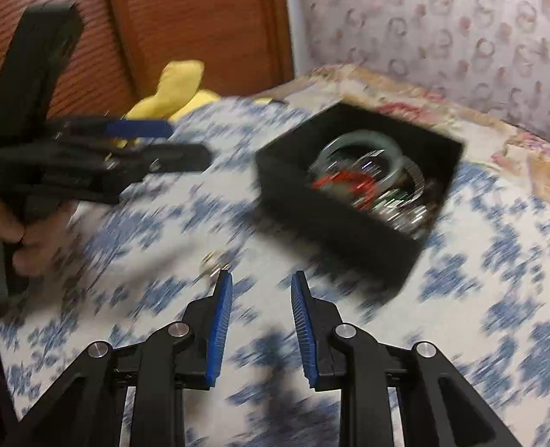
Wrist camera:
Question: What's the distance from my viewpoint to point <246, 383>?
Answer: 13.3cm

Question: How much farther than point <239, 299> is point <381, 9> from the camera?
Answer: 113.8cm

Question: Can you tell how far point <105, 110> is from the camera?
Answer: 67.6cm

